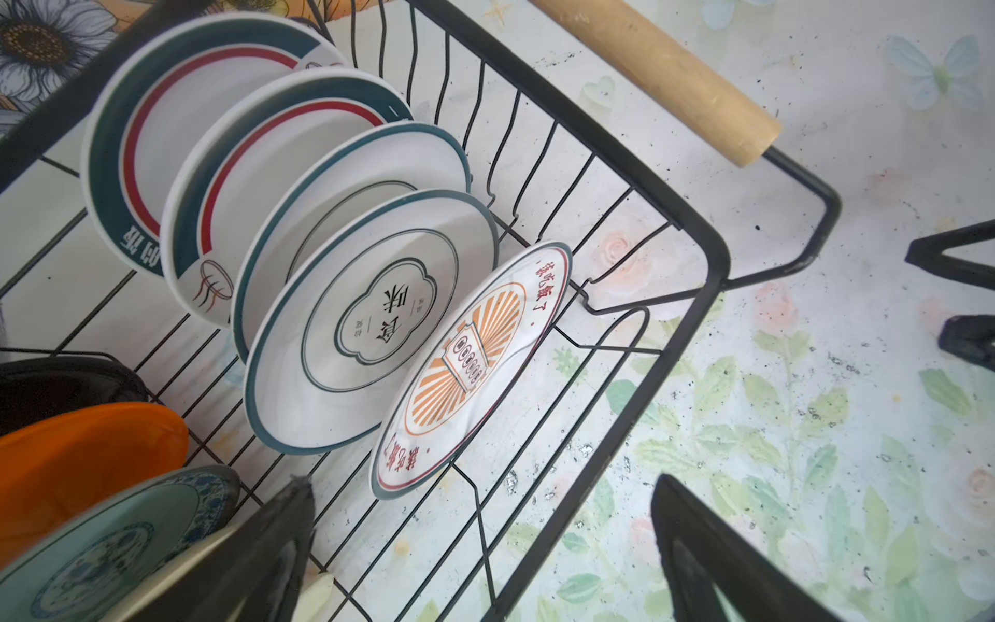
Q: Vertical direction only, in the image: which way is the cream plate at pixel x=309, y=111 from the orange plate at pixel x=84, y=454, up or down?
A: up
Q: Someone wants to drag the blue patterned plate at pixel x=77, y=573 to the white round plate at pixel x=364, y=301. Do they drag it right or left in the picture?
A: right
Q: If the robot picked up the cream plate at pixel x=309, y=111, which horizontal direction would it need to carry it to reach the blue patterned plate at pixel x=77, y=573?
A: left
Q: To head to the cream plate at pixel x=309, y=111, should the blue patterned plate at pixel x=77, y=573 move down or up in the image?
A: up
Q: Tell me: which way should the gripper move sideways to avoid the orange plate at pixel x=84, y=454, left or right?
A: right
Q: Relative to the blue patterned plate at pixel x=77, y=573, is the white round plate at pixel x=364, y=301 up or down in the image?
A: up
